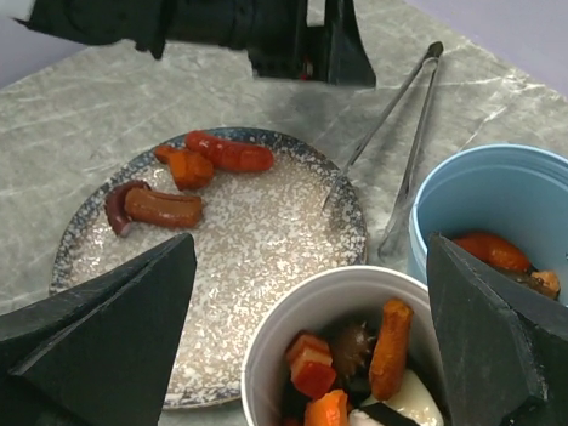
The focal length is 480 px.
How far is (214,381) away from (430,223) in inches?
7.78

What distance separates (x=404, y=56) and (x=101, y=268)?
40.1 cm

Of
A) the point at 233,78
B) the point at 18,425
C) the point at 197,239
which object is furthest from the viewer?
the point at 233,78

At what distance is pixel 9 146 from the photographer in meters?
0.570

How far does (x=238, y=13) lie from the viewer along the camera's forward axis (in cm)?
35.7

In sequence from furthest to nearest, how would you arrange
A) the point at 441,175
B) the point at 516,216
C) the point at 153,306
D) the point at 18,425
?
the point at 516,216, the point at 441,175, the point at 153,306, the point at 18,425

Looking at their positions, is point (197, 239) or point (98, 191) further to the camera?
point (98, 191)

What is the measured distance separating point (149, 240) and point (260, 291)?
120 mm

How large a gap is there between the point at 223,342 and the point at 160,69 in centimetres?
37.4

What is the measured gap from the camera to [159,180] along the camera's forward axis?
486mm

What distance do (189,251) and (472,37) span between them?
0.523 m

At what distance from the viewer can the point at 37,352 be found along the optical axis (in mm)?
74

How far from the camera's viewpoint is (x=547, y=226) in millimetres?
294

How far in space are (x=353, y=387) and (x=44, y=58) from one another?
2.017 ft

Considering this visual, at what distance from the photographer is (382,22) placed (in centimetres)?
59.2

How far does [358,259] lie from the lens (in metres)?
0.391

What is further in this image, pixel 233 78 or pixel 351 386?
pixel 233 78

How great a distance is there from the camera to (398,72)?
53.6 centimetres

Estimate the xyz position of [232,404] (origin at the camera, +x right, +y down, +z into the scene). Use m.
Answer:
(-0.038, 0.142, 0.366)

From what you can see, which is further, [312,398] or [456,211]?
[456,211]

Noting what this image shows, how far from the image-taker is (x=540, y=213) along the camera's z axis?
0.956ft

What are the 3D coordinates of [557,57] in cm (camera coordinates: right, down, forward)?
(28.5, -16.1, 46.4)

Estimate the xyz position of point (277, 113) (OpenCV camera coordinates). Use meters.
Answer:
(-0.007, -0.111, 0.529)
